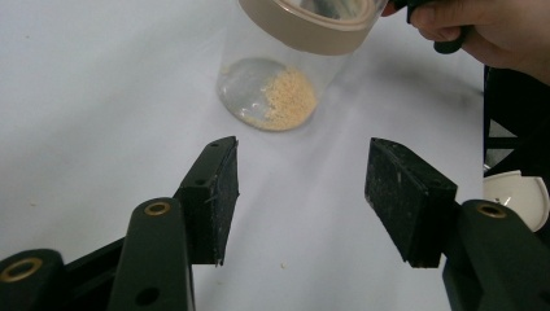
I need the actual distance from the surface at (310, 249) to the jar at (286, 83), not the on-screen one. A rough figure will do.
10cm.

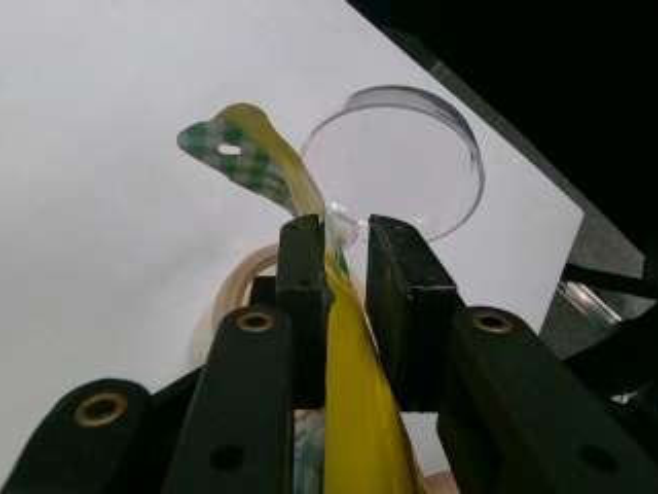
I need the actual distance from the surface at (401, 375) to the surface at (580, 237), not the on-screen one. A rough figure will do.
162cm.

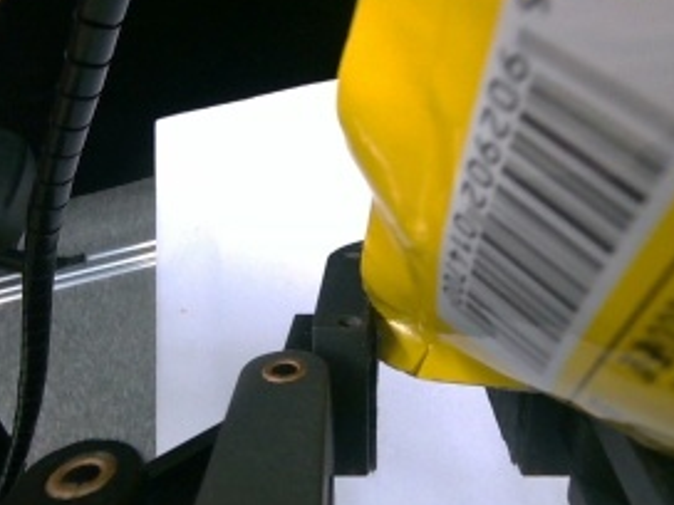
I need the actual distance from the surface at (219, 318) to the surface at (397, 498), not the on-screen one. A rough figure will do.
11cm.

